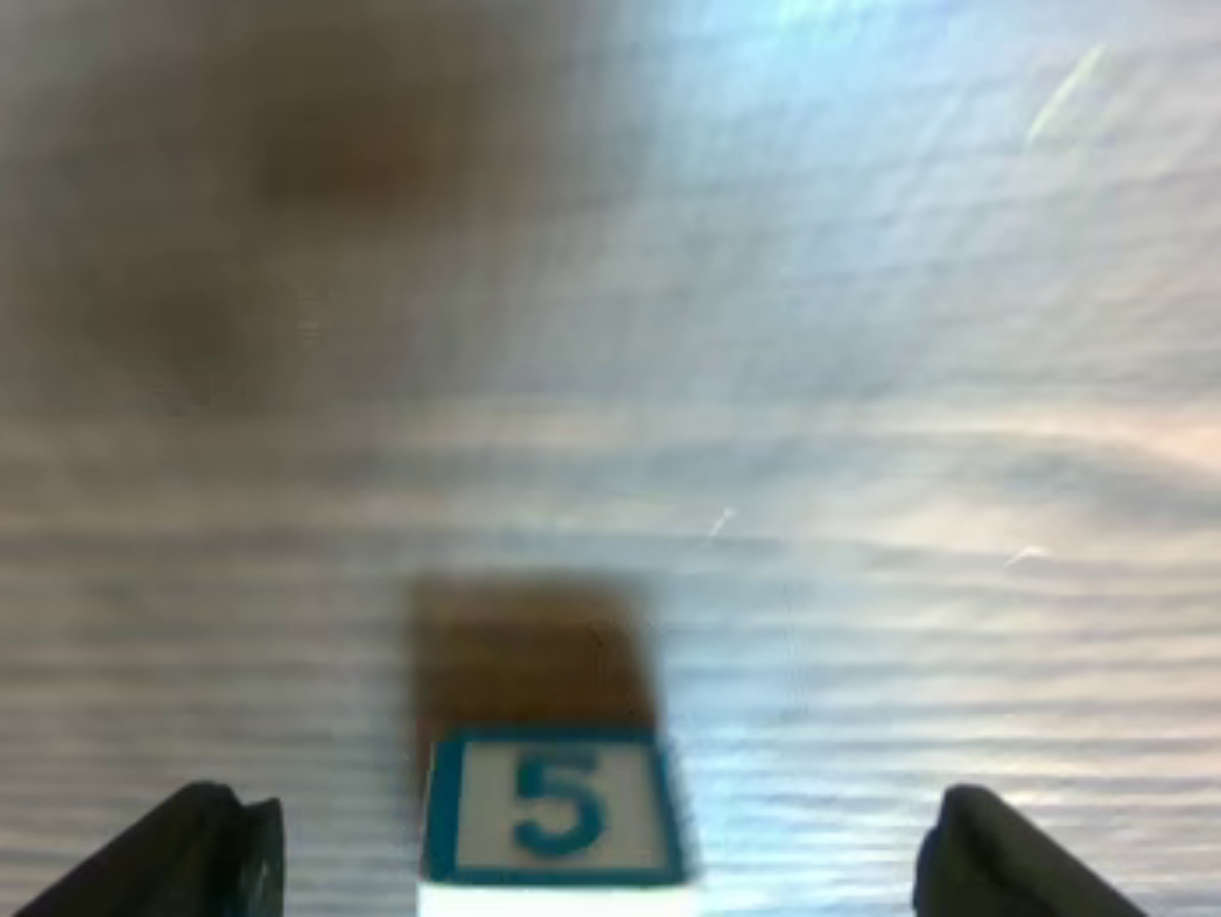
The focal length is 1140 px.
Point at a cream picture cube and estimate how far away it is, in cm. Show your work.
Position in the image: (551, 890)
Opposite edges: (421, 902), (690, 902)
Apparent size = 690 - 421 = 269 px
Physical size ≈ 2.8 cm
Depth = focal length × physical size / apparent size = 1140 × 2.8 / 269 = 11.9 cm
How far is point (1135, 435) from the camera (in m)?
0.136
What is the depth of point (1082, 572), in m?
0.142
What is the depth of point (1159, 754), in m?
0.151
